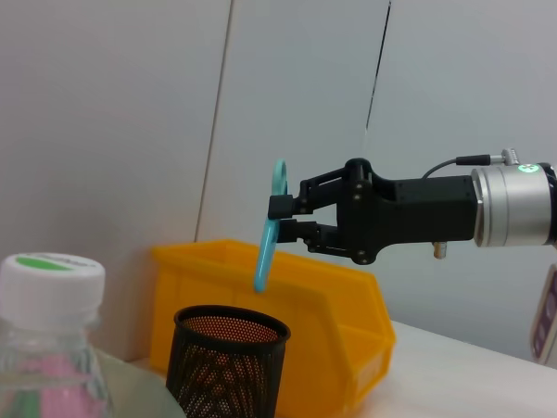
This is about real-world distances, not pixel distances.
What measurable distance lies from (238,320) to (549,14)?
2.237 ft

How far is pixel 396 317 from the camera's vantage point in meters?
0.934

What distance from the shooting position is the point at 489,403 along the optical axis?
608 mm

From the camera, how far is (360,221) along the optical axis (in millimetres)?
412

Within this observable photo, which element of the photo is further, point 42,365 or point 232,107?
point 232,107

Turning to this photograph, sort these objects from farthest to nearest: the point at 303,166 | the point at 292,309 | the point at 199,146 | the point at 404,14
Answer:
the point at 404,14 > the point at 303,166 > the point at 199,146 > the point at 292,309

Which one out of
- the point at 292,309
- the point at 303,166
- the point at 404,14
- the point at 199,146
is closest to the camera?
the point at 292,309

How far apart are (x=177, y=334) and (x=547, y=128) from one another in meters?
0.680

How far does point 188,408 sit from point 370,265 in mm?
614

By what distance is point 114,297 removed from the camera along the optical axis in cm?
52.9

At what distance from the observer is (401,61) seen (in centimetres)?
90.9

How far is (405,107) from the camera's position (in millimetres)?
910

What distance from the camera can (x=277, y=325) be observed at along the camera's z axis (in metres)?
0.418

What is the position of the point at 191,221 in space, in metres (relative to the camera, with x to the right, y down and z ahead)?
(-0.093, 0.013, 0.604)

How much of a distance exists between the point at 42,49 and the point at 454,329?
2.394 ft

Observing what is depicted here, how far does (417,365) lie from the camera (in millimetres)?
695

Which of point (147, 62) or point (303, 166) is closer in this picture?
point (147, 62)

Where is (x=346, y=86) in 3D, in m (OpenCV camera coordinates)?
(0.101, -0.184, 0.849)

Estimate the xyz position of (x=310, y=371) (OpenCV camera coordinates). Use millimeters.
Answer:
(27, 136, 474)

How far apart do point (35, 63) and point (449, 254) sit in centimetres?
68.1

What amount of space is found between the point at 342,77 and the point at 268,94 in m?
0.194

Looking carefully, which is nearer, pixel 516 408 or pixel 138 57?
pixel 138 57

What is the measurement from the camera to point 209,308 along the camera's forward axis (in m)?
0.428
